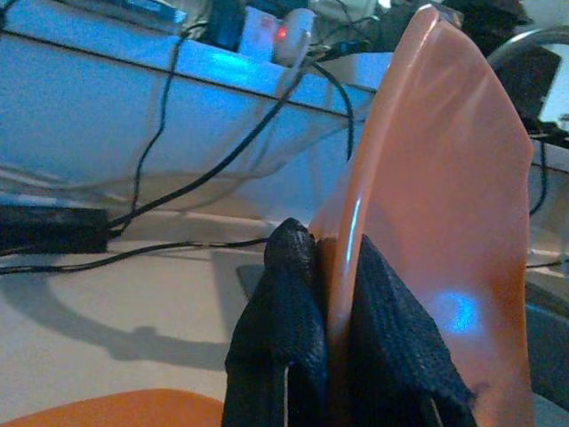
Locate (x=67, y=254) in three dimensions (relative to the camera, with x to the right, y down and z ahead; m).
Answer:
(-0.226, 0.041, 0.364)

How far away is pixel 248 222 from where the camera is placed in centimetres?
48.9

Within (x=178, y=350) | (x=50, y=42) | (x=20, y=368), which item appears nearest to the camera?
(x=20, y=368)

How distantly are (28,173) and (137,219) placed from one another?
0.120 m

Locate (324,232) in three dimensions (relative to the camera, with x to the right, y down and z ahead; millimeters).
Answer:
(8, 4, 81)

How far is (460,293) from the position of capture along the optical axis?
18.7 centimetres

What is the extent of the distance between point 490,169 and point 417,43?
0.116 meters

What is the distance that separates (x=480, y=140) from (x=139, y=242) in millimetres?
378

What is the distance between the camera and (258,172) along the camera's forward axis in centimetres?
47.0

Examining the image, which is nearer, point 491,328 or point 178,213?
point 491,328

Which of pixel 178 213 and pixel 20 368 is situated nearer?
pixel 20 368

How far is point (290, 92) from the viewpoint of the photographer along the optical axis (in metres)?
0.392

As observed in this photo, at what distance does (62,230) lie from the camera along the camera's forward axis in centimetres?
36.3

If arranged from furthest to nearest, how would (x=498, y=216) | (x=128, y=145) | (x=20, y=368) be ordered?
(x=128, y=145), (x=20, y=368), (x=498, y=216)

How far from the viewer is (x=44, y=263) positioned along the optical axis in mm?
341

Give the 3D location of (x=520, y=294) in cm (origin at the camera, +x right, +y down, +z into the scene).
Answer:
(12.5, 4.3, 19.2)

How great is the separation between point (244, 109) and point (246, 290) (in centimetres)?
21.1

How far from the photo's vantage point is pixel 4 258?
1.085 ft

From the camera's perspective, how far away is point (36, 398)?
0.216m

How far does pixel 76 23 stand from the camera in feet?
1.101

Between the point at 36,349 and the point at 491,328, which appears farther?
the point at 36,349

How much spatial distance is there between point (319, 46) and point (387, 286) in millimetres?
472

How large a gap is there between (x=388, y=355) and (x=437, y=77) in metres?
0.102
